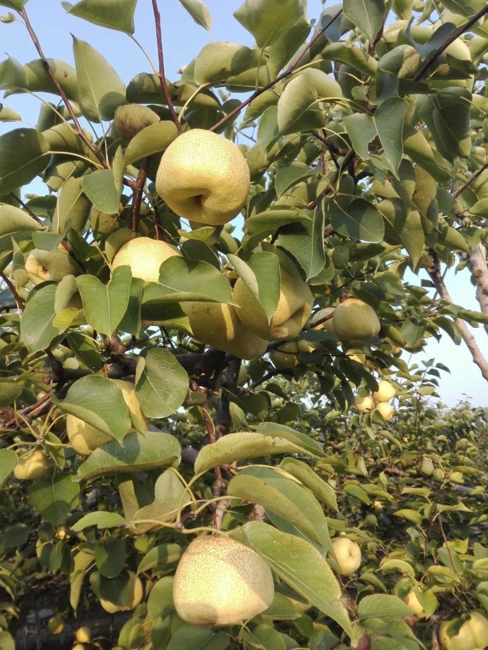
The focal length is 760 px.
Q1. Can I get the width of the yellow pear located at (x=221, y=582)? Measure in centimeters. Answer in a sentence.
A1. The physical width of the yellow pear located at (x=221, y=582) comes out to 7.8 centimetres.

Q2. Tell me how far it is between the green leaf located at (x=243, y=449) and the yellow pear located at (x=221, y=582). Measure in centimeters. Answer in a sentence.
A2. The estimated distance from the yellow pear located at (x=221, y=582) to the green leaf located at (x=243, y=449) is 12.3 centimetres.

